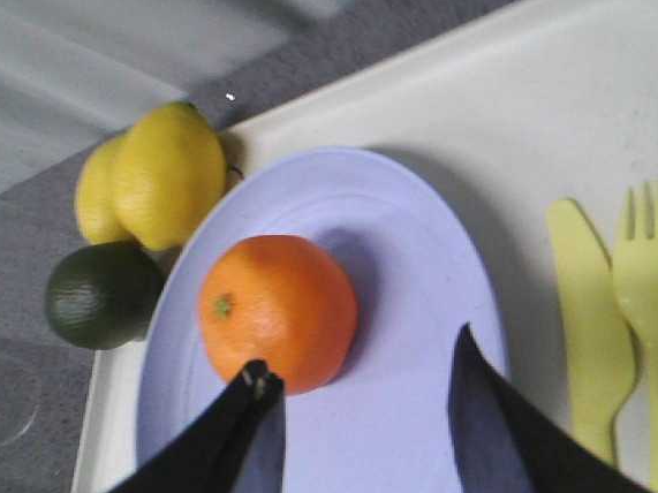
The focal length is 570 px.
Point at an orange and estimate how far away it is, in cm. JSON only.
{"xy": [277, 301], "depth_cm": 22.1}
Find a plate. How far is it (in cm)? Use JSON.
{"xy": [369, 446], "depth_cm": 24.6}
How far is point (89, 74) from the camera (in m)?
0.426
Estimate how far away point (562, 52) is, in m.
0.232
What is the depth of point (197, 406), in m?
0.330
